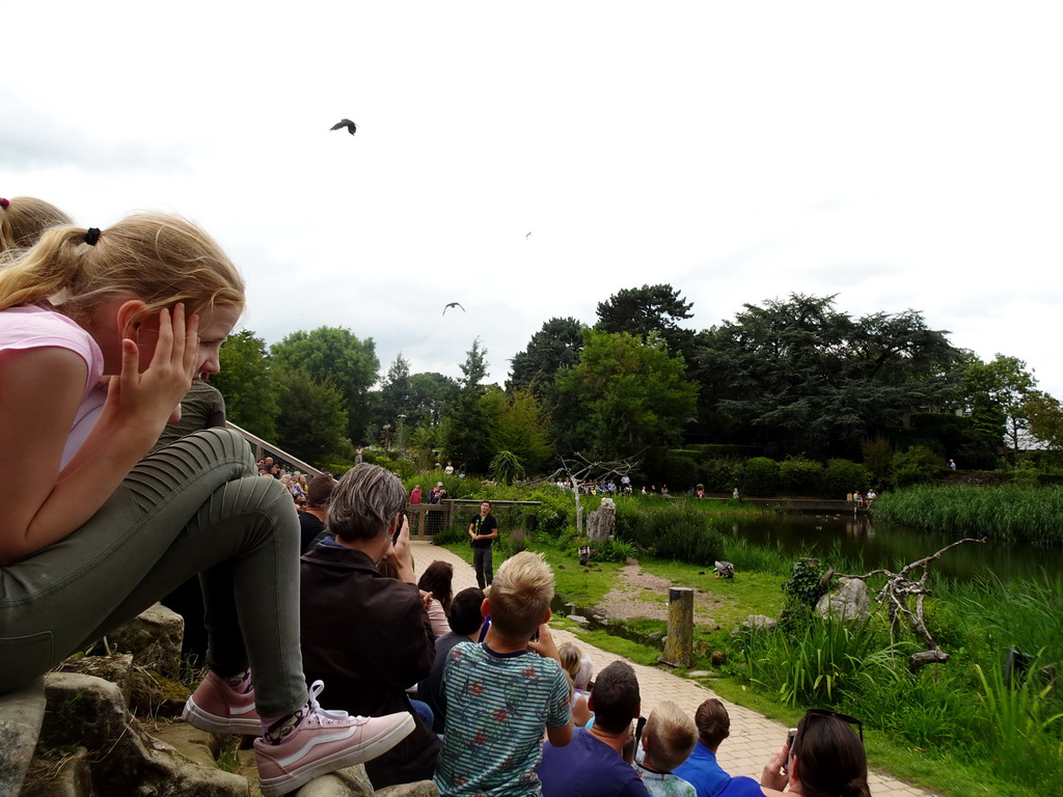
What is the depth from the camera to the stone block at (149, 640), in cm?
251.2
